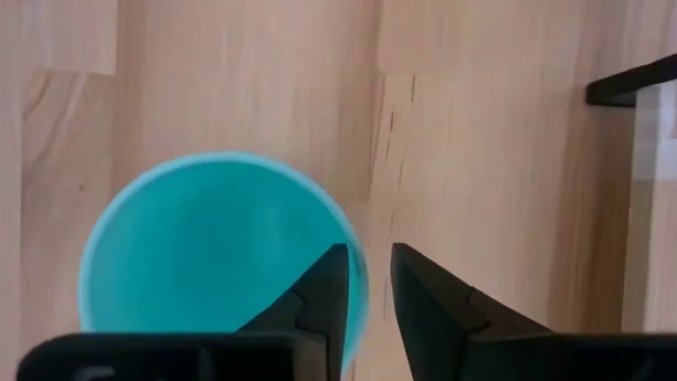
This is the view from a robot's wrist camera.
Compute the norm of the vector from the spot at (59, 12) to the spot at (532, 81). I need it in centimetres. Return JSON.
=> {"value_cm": 26.4}
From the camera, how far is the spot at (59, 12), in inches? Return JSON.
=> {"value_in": 7.5}
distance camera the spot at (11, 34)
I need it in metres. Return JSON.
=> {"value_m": 0.189}
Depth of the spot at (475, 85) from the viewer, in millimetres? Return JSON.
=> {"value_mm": 205}
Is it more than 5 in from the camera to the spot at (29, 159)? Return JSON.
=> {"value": true}
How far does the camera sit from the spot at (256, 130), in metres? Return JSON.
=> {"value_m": 0.199}
